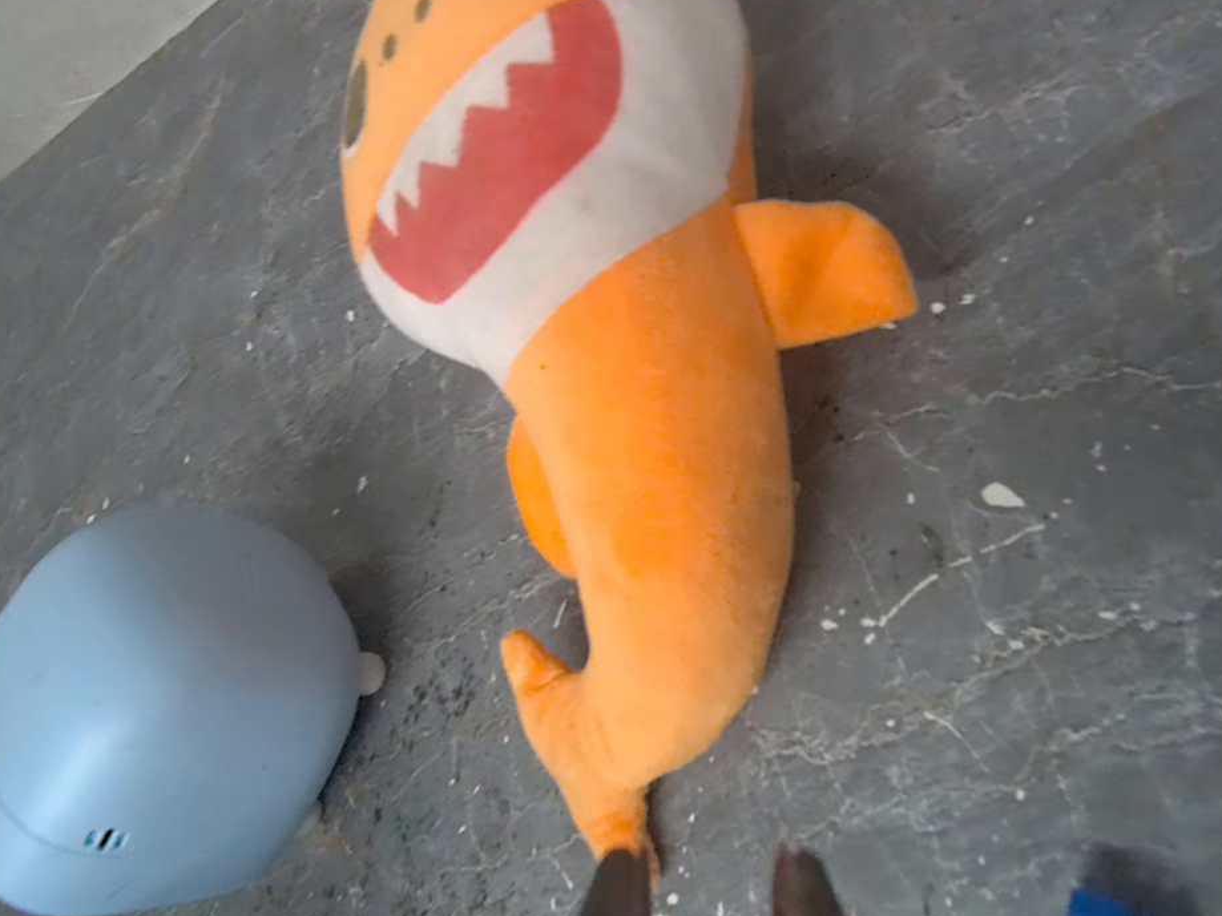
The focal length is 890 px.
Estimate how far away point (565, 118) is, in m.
0.190
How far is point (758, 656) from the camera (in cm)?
20.3
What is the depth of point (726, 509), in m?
0.190
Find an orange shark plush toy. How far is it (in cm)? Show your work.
Location: (564, 233)
Edge pixels: (508, 398), (902, 256)
Apparent size = sqrt((902 - 508)^2 + (398 - 256)^2) = 419 px
True size ≈ 9.5 cm
Depth = focal length * true size / apparent size = 890 * 9.5 / 419 = 20.2 cm
